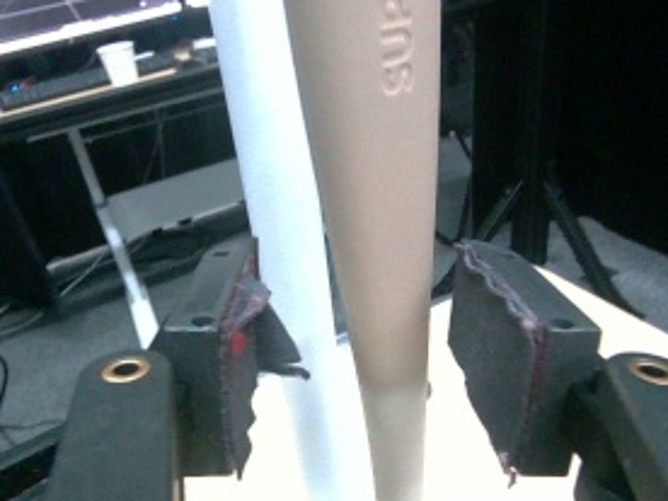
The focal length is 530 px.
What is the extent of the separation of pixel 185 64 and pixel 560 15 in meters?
0.92

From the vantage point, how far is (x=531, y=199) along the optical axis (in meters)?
1.52

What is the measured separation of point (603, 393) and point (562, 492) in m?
0.40

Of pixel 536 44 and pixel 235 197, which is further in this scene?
pixel 235 197

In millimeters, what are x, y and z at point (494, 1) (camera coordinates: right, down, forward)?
(360, -561, 1213)

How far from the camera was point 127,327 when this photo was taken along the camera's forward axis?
157.2 cm

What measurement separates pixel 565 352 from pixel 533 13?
1.42 m

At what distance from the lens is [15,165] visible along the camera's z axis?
5.390 ft

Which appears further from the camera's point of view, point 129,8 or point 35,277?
point 35,277

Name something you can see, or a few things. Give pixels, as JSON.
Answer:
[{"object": "beige handle", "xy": [366, 219]}, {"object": "white pole", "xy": [274, 219]}]

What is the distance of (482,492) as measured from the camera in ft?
1.34

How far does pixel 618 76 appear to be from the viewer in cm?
141.5

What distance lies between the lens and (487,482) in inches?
16.34

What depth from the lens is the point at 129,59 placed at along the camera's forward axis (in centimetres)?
117.3

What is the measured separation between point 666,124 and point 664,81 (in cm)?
10.8

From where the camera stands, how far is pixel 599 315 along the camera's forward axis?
1.863 feet

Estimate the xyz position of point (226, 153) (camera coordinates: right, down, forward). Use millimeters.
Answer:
(-357, -317, 1725)

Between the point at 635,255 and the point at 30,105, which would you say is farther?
the point at 635,255
